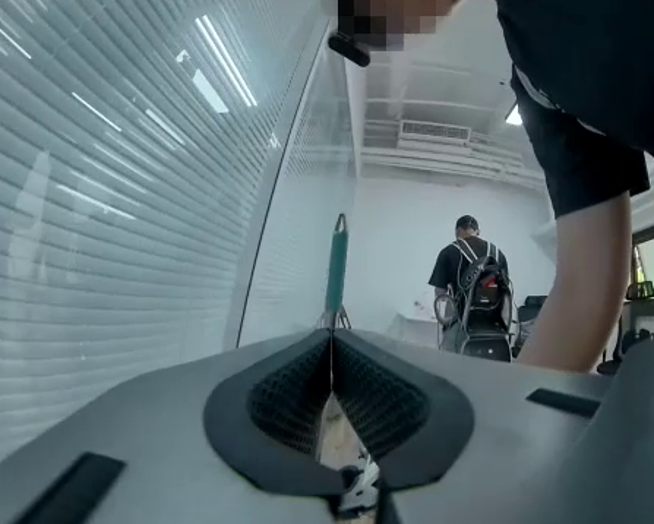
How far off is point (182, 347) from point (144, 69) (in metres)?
0.470

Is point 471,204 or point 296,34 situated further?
point 471,204

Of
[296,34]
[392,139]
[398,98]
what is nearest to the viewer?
[296,34]

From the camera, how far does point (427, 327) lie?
2.609 m

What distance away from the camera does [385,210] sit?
2781 millimetres

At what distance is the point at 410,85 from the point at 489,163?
1413mm

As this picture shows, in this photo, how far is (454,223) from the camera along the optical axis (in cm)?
273.7

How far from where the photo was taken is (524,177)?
2350 mm

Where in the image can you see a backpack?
[476,292]

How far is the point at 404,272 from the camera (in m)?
2.685

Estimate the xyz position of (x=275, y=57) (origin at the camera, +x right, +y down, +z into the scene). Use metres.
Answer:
(-0.148, -0.564, 0.451)

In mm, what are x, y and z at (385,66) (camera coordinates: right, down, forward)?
(649, -2093, 1786)

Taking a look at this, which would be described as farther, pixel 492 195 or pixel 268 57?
pixel 492 195

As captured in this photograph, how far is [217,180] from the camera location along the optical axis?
39.7 cm

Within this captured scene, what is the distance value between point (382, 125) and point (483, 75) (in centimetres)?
141.3

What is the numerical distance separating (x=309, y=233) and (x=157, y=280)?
77.4cm

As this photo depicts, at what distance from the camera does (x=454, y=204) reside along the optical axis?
276.8 centimetres

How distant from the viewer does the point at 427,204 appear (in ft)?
9.138
